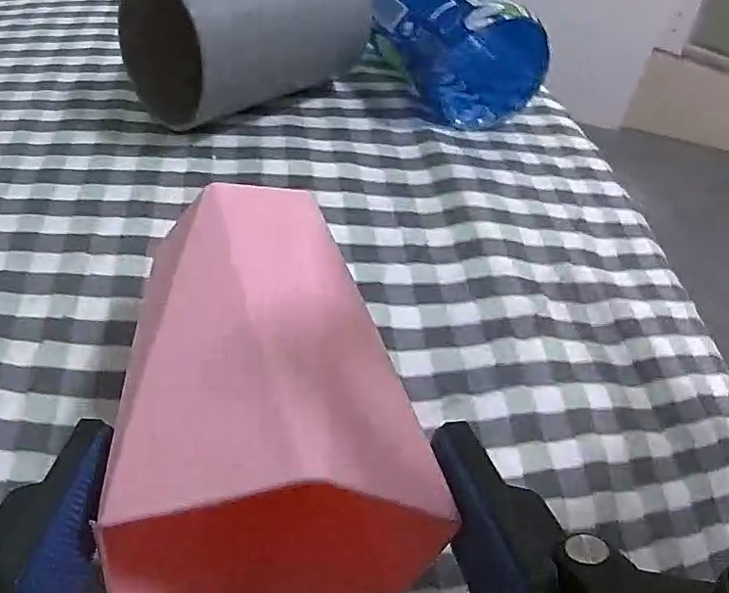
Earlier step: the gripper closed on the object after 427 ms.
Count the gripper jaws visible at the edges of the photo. Two jaws
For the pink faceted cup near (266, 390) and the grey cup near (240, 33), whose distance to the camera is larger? The grey cup
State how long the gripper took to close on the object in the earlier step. 427 ms
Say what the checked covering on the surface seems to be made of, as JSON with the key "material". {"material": "fabric"}
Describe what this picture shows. A gripper holds a pink faceted paper-like object with a red inside over a checked cloth, with a grey tube-like object and a shiny blue item lying behind it.
